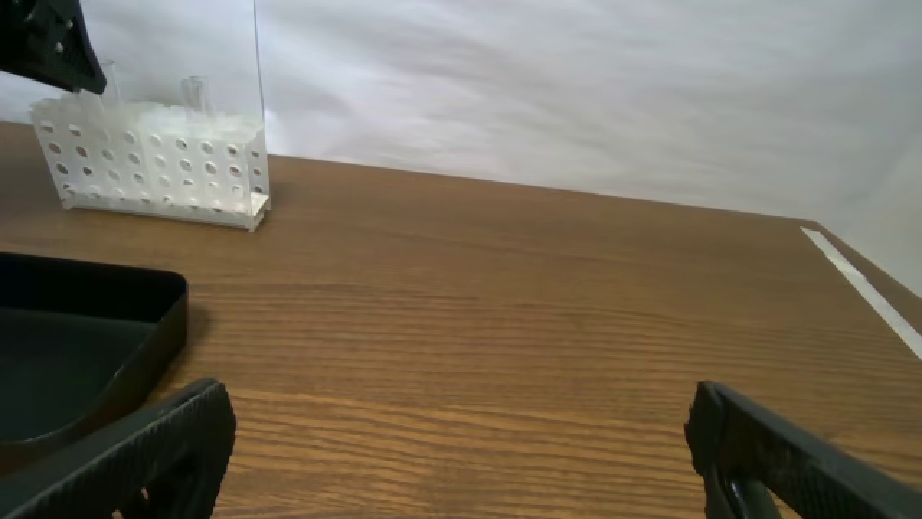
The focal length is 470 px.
(1) Which way should the end effector shift to line up with the rack seen at (151,166), left or right?
Solution: Left
(2) How much reach is still needed along the approach axis to get level with the rack seen at (151,166) (centimetres)? Roughly is fine. Say it as you would aloud.
Solution: Thirty-three centimetres
